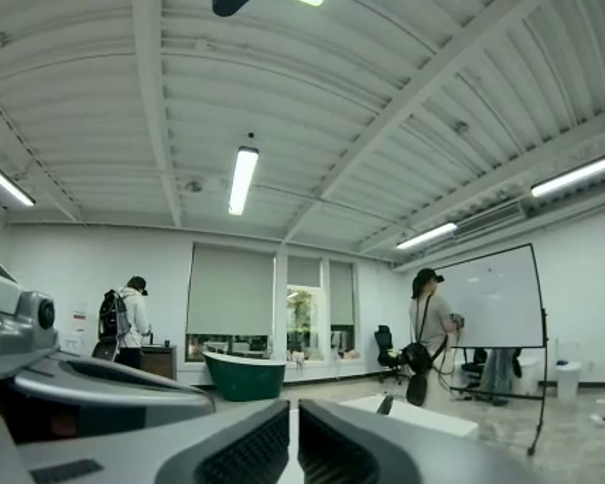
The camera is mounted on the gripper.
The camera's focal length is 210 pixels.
Can you estimate how far the green tub at (246, 370) is from the spot at (426, 418), in metres? A rough figure will do. Number only.
2.3

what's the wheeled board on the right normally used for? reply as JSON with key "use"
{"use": "writing and drawing with dry-erase markers"}

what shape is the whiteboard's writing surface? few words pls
roughly rectangular

Between the spot at pixel (144, 363) and the spot at pixel (479, 275), how far is it, in metres? A rough figure will do. Number only.
4.1

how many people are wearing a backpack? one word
One

